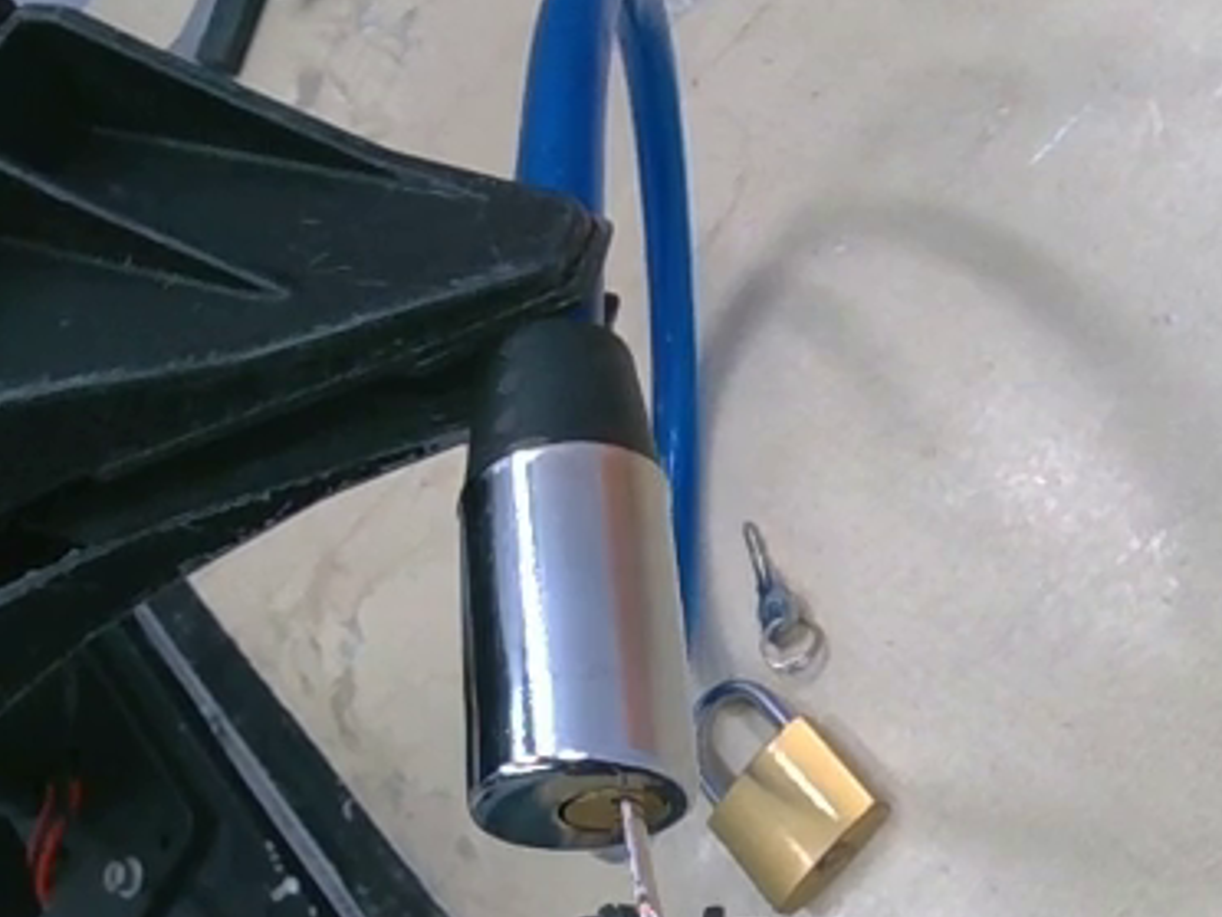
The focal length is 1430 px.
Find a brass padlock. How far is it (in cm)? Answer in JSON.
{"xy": [799, 813], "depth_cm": 33.6}
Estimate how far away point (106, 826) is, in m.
0.49
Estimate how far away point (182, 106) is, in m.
0.18
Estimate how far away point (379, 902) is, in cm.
42.5
